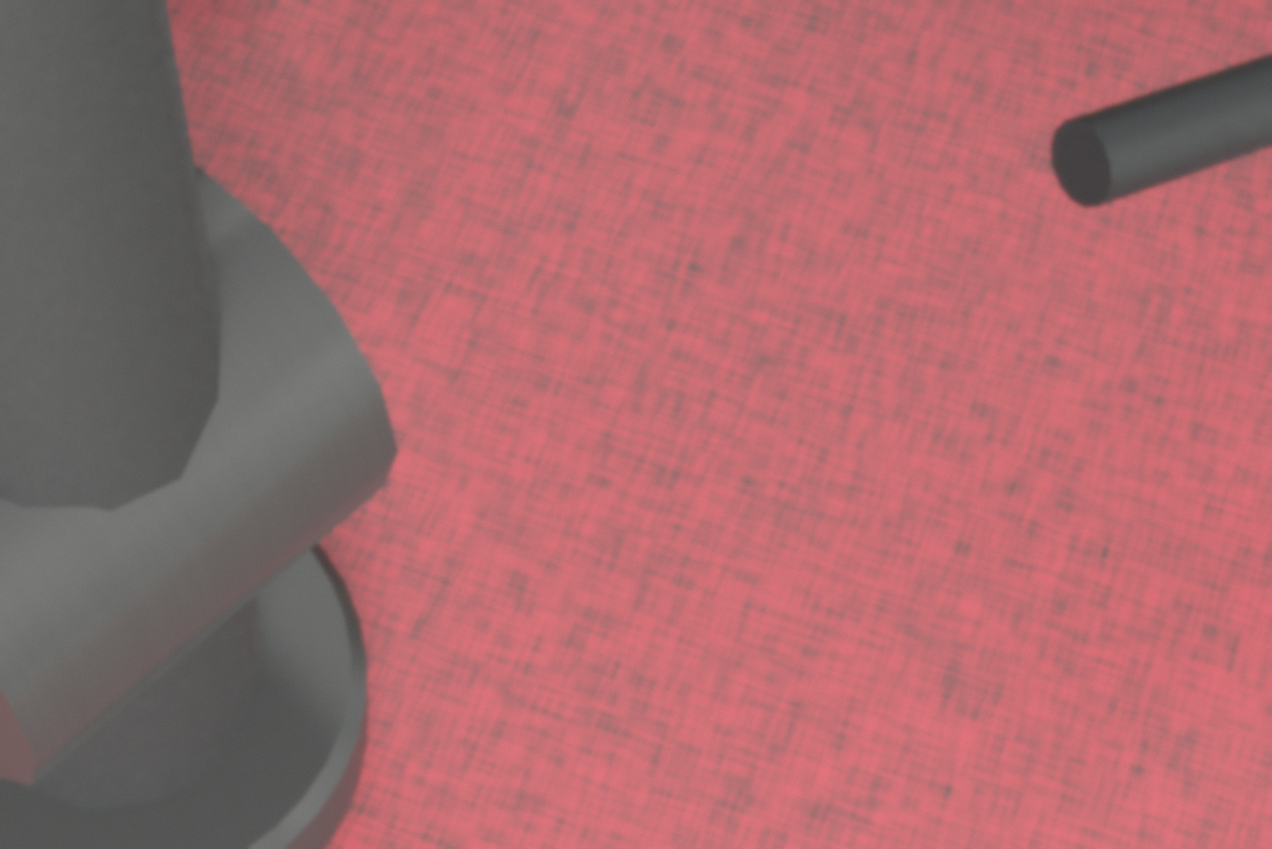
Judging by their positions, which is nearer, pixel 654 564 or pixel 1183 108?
pixel 1183 108

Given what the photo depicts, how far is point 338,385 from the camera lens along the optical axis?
609 mm

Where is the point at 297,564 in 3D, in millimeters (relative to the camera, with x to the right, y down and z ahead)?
(-85, 35, 732)

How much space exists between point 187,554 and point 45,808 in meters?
0.129

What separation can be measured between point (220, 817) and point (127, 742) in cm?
4.0

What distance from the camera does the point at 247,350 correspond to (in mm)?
597

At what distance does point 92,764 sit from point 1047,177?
0.339 metres

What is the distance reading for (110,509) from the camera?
0.581 metres

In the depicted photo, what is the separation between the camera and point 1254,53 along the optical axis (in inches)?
34.77

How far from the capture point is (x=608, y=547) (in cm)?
78.1

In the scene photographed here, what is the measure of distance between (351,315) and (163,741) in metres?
0.176

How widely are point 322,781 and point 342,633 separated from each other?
0.039 metres

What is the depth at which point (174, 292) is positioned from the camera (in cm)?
55.2

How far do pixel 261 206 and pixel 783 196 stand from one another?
149 mm

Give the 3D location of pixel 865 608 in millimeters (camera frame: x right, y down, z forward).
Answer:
(61, 49, 776)

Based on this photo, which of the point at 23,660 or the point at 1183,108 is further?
the point at 1183,108

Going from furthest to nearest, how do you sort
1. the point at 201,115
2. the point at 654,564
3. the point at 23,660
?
the point at 201,115 > the point at 654,564 > the point at 23,660

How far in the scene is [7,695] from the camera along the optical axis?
22.59 inches

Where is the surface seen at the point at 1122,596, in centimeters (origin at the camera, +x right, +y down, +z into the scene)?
(13.0, 4.6, 78.4)

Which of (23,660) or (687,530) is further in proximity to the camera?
(687,530)

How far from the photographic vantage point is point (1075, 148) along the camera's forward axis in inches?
27.09

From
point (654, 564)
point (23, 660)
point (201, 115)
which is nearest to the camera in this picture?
point (23, 660)

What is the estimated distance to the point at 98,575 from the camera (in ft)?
1.909
